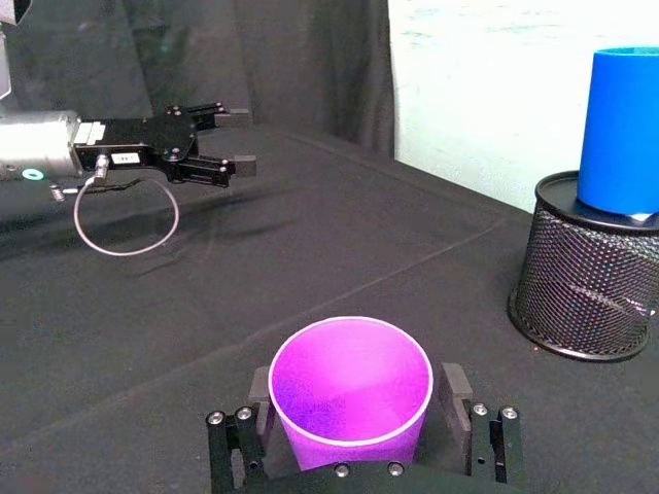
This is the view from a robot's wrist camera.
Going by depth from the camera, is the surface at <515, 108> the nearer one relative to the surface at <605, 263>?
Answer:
Nope
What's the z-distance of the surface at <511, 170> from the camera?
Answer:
29.4 inches
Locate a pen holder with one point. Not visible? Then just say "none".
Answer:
<586, 272>
